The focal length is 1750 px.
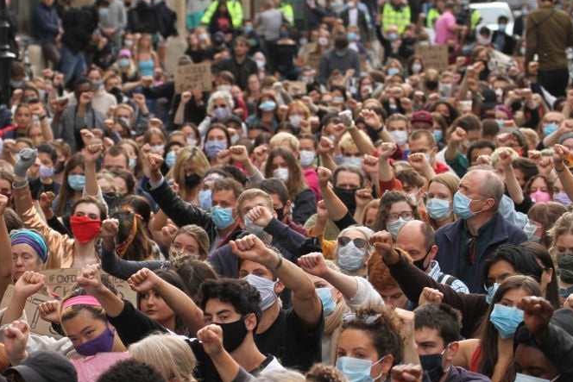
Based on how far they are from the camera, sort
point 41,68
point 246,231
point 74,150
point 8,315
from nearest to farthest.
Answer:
point 8,315 → point 246,231 → point 74,150 → point 41,68

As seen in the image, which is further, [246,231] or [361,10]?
[361,10]

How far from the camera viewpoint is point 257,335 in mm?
7766

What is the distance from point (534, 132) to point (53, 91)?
7.58 metres

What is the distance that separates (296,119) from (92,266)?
974 cm

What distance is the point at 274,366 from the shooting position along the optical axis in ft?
22.0

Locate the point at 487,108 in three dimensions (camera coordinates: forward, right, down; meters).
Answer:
(19.00, 2.19, -0.90)

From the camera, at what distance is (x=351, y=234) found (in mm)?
8976

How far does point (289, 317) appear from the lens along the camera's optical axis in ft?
24.9

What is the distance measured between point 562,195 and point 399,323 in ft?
17.9

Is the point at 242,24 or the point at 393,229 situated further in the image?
the point at 242,24

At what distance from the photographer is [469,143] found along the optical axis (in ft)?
47.7

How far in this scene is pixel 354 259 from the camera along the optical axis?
8914mm

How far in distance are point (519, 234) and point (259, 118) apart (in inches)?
357

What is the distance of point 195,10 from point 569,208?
23.2 metres

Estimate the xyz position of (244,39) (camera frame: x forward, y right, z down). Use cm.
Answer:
(2292, -55, -199)

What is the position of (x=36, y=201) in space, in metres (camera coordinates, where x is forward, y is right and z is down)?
(12.66, -1.81, 0.08)

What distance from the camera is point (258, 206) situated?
8.93 m

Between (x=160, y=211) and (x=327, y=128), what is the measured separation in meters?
2.58

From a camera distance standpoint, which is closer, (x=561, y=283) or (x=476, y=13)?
(x=561, y=283)

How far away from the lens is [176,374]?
6.40 m

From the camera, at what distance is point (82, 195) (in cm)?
1227

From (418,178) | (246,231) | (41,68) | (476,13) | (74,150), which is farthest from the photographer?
(476,13)
